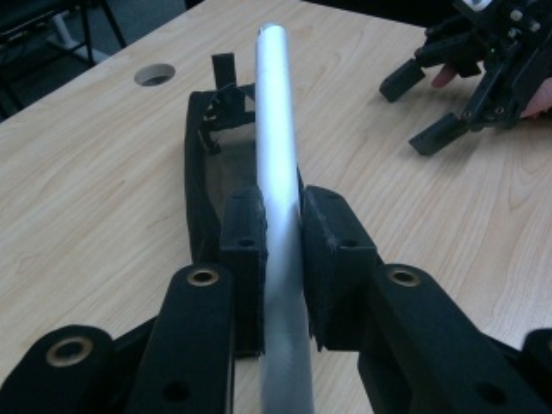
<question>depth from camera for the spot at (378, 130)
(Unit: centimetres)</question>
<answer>36.1</answer>
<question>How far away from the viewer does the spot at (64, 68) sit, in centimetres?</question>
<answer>164.4</answer>
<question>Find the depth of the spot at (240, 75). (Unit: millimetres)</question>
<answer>432</answer>
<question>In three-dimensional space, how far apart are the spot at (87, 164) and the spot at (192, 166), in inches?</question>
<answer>6.3</answer>
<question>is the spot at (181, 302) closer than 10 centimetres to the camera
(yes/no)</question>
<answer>yes</answer>
